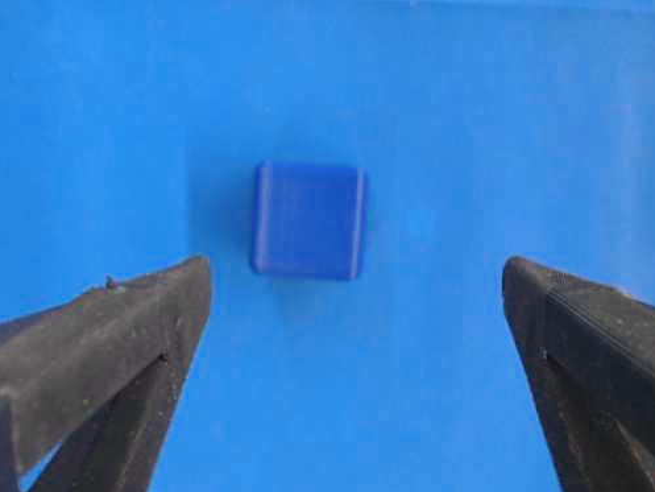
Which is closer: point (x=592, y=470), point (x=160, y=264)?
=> Point (x=592, y=470), I think.
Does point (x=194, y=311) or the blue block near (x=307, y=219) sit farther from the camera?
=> Farther: the blue block near (x=307, y=219)
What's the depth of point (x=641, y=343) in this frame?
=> 10.8 centimetres from the camera.
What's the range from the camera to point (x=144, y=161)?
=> It's roughly 34.0 centimetres from the lens.
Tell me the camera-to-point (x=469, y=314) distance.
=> Estimated at 34.4 centimetres.
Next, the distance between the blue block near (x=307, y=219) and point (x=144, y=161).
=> I get 8.2 centimetres.
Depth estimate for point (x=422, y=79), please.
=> The camera is 34.0 centimetres from point (x=422, y=79).
